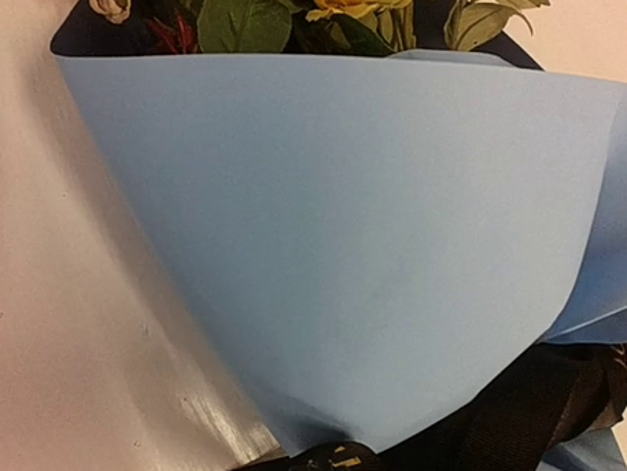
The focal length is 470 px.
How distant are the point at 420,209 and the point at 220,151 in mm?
39

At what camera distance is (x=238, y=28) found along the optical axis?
0.481ft

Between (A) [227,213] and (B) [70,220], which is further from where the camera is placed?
(B) [70,220]

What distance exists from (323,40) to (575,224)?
0.412 feet

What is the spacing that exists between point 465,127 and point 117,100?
0.215ft

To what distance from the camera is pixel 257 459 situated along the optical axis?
0.543ft

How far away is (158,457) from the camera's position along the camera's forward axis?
15.0 cm

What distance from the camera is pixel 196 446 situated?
15.7 cm

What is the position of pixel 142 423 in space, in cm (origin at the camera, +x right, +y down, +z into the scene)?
(-6.2, 6.7, 15.0)

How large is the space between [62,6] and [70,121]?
0.186 feet

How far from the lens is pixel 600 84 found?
0.088 metres

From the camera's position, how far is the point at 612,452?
0.464ft

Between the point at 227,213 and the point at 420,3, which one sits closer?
the point at 227,213

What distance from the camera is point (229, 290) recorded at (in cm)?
9.6

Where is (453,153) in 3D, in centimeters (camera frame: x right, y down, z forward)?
(2.6, -1.6, 8.5)

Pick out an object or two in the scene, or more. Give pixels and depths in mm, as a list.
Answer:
- light blue paper (362,224): 89 mm
- black ribbon (516,433): 129 mm

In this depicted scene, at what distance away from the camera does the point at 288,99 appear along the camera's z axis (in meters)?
0.078
